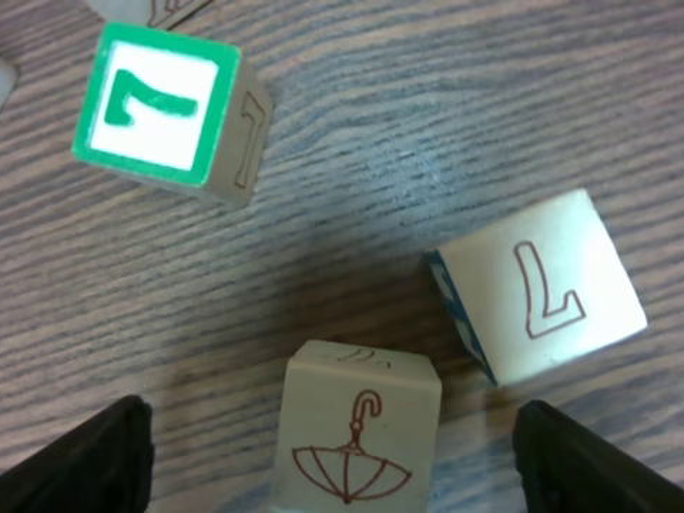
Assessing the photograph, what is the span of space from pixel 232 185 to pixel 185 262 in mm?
29

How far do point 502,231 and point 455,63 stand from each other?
5.4cm

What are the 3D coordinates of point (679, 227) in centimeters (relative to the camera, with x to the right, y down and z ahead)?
(8.3, -0.7, 11.2)

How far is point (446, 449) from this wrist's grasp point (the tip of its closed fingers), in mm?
35

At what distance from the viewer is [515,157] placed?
0.115 metres

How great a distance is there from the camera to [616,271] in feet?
0.270

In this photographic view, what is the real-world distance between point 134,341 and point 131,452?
4.0 cm

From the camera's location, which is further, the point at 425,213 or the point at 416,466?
the point at 425,213

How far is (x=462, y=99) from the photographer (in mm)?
117

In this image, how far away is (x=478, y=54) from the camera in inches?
4.59

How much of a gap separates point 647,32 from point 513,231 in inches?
2.91

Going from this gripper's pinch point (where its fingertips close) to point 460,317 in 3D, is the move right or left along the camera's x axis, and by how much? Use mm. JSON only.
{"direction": "right", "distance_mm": 24}

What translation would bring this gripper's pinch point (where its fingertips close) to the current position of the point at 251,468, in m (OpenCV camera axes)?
(-0.024, 0.020, 0.023)

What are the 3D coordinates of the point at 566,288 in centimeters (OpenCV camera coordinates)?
(4.1, 0.6, 8.4)

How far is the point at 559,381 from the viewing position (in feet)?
0.371

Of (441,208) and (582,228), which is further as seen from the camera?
(441,208)

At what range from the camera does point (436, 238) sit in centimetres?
11.6

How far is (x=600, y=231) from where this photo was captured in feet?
0.273

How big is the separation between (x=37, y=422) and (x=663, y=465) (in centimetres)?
16.0

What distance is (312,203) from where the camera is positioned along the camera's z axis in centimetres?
11.9

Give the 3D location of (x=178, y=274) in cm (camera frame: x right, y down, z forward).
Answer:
(-4.3, 0.5, 12.1)

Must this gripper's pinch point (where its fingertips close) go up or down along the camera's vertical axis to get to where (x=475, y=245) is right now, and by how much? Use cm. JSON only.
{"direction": "up", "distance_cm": 3.6}

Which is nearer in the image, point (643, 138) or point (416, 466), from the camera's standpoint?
point (416, 466)

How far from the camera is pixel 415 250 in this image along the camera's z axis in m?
0.117

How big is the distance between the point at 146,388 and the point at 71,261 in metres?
0.039
